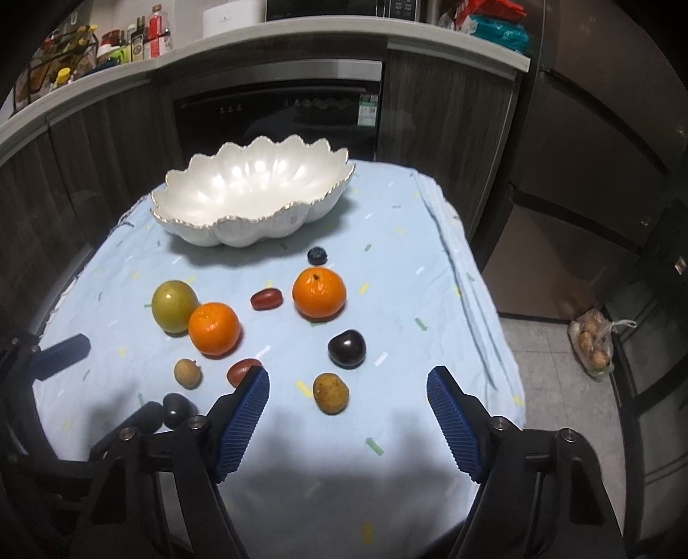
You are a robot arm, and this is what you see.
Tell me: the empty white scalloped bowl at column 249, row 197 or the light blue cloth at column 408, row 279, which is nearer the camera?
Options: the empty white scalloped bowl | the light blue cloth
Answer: the light blue cloth
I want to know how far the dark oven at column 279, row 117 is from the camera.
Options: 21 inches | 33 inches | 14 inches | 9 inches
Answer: 21 inches
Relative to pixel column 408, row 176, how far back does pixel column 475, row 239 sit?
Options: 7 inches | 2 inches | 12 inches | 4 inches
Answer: 12 inches
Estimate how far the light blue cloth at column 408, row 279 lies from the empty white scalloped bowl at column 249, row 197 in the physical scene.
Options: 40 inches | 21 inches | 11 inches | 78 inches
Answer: 11 inches
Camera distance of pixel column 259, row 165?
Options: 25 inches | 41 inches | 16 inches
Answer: 16 inches
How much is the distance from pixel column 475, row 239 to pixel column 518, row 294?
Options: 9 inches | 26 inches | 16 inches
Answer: 9 inches
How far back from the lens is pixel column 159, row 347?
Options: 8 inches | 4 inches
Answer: 8 inches
